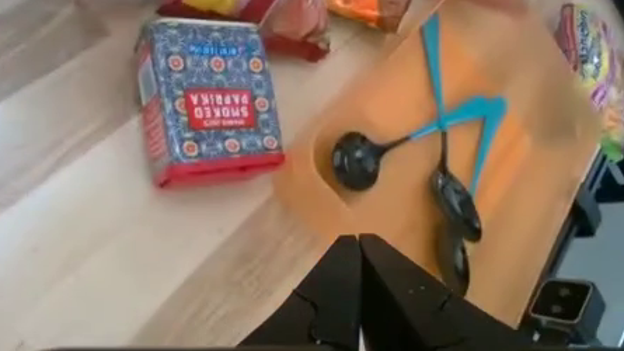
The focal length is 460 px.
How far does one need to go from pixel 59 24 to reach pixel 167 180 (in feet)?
0.35

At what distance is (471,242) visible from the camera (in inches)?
13.55

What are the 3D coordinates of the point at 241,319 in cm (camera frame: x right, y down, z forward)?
(-4.1, 8.5, 27.0)

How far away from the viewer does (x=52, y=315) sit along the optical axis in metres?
0.22

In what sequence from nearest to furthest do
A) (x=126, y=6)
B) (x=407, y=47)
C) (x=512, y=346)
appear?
(x=512, y=346) → (x=126, y=6) → (x=407, y=47)

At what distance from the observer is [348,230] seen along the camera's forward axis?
29.8cm

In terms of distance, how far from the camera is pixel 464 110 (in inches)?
15.65

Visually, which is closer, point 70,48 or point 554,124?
point 70,48

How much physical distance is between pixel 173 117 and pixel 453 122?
0.25 metres

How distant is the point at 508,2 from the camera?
37.6 cm

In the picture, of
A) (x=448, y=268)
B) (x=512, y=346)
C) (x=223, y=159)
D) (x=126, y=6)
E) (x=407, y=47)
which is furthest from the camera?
(x=407, y=47)

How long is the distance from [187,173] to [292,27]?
12.1 cm

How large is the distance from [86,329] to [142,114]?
0.12m

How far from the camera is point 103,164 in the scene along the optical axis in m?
0.25

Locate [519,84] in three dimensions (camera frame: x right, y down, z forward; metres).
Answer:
(0.198, -0.086, 0.428)

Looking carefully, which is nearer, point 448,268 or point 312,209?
point 312,209

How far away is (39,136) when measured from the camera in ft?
0.76

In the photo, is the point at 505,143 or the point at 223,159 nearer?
the point at 223,159

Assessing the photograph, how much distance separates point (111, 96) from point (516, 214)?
348mm

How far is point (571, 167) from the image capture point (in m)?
0.41

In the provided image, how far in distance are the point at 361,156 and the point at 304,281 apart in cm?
23.7

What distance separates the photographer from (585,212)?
17.63 inches

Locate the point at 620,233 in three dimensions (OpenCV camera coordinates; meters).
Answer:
(1.374, 0.259, 1.975)
